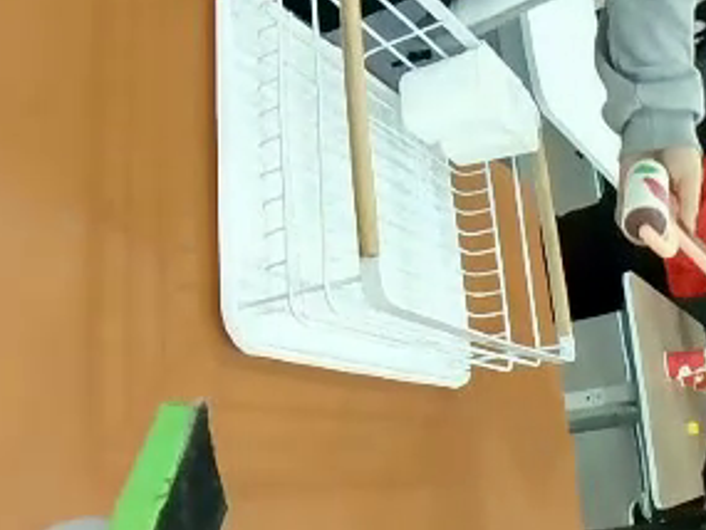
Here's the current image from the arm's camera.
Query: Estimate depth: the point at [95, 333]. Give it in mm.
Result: About 527 mm.
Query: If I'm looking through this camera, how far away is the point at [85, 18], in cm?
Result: About 56.9 cm.
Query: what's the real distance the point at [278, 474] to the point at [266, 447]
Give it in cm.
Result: About 2.3 cm.
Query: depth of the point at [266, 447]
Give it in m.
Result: About 0.644 m.
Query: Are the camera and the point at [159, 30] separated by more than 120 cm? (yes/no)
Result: No.
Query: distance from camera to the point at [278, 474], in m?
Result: About 0.648 m.
